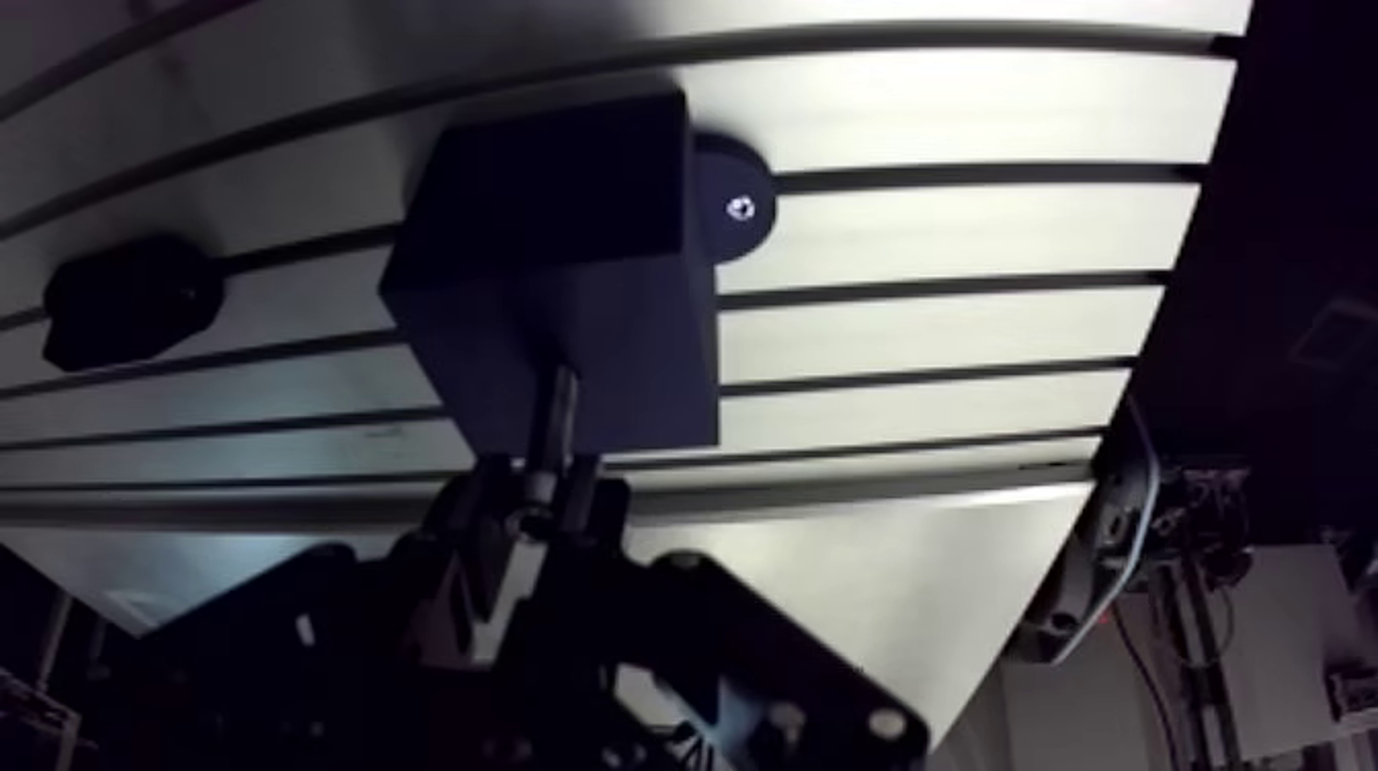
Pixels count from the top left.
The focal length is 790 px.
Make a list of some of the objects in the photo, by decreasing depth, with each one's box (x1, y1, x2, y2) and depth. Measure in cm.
1. black plastic part: [43, 234, 224, 371], 25.2 cm
2. black plastic part: [693, 133, 777, 265], 22.4 cm
3. dark blue box: [379, 92, 718, 455], 17.8 cm

